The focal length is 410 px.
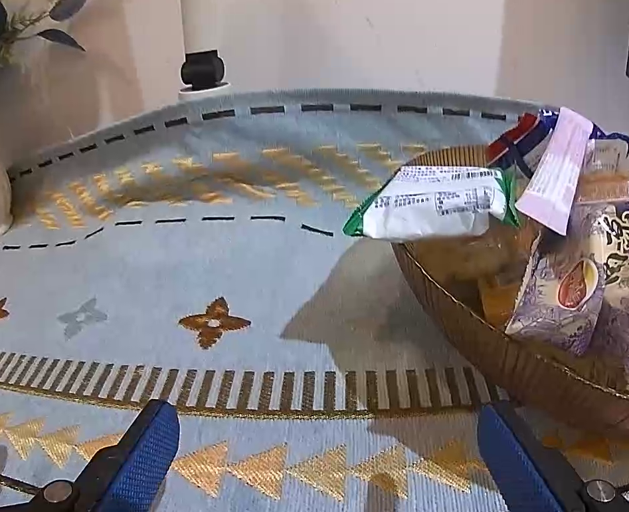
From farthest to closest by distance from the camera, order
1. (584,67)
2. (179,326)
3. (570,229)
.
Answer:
(584,67)
(179,326)
(570,229)

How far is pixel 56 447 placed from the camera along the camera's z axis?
156mm

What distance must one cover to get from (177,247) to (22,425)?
16.4 cm

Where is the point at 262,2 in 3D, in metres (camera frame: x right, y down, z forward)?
(-0.049, -0.239, 0.331)

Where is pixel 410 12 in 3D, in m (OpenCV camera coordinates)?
(0.087, -0.229, 0.327)

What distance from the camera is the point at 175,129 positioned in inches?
12.31

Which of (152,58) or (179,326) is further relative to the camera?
(152,58)

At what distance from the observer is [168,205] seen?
0.333 metres

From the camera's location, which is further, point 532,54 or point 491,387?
point 532,54

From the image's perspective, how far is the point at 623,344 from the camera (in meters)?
0.098

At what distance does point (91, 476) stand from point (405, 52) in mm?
391

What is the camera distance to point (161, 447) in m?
0.095

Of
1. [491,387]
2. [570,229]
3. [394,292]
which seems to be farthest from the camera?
[394,292]

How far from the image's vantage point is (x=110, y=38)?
1.142ft

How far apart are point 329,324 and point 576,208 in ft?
0.480

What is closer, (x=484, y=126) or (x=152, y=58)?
(x=484, y=126)

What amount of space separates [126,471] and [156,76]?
0.396 metres

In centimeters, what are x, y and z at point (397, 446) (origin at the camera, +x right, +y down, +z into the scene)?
(3.6, 8.2, 16.2)

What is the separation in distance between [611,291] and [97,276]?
1.002 feet

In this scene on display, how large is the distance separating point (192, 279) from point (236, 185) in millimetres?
103

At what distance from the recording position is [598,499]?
0.188 feet

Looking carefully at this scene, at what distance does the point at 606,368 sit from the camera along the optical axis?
0.104 metres

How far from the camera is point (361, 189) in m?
0.343
